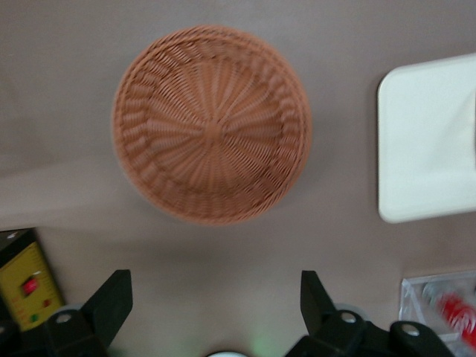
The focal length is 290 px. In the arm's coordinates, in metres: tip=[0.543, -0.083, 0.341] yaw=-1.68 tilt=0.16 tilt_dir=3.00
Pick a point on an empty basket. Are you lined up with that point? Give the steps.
Empty basket: pixel (212, 123)
Where the gripper would land: (232, 150)
Error right in the picture: about -0.030 m
Error up in the picture: about 0.046 m
Picture right, in the arm's axes = (cos(yaw), sin(yaw)) = (cos(-1.68), sin(-1.68)) = (-0.109, -0.994)
Picture up, in the arm's axes = (-sin(yaw), cos(yaw)) = (0.994, -0.109)
Move = error right * picture right + error up * picture up = -0.030 * (-0.109, -0.994) + 0.046 * (0.994, -0.109) = (0.049, 0.025) m
New position = tip + move = (0.543, -0.083) + (0.049, 0.025) = (0.592, -0.058) m
Distance to move = sqrt(0.049^2 + 0.025^2) = 0.055 m
Lined up (within 0.02 m)? 0.055 >= 0.02, so no
